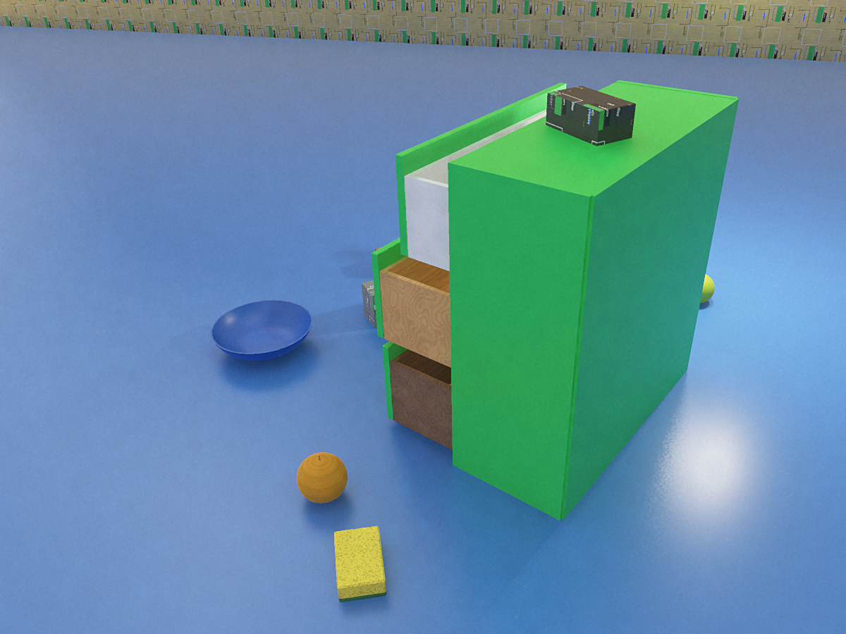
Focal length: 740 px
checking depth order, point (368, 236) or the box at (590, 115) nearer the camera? I'd say the box at (590, 115).
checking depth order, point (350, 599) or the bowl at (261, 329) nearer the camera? I'd say point (350, 599).
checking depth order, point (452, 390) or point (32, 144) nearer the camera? I'd say point (452, 390).
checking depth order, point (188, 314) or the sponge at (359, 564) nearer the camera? I'd say the sponge at (359, 564).
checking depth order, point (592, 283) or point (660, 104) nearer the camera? I'd say point (592, 283).
